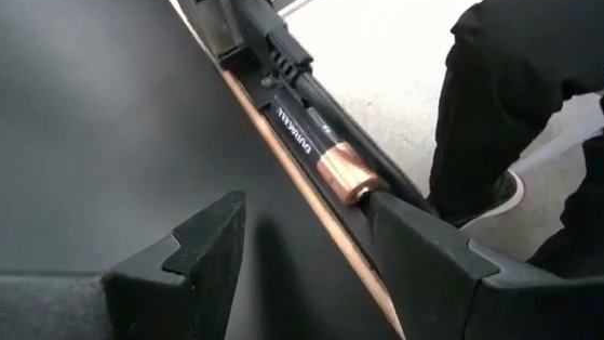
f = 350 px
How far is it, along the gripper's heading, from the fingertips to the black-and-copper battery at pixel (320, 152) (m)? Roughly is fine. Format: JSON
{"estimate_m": 0.01}

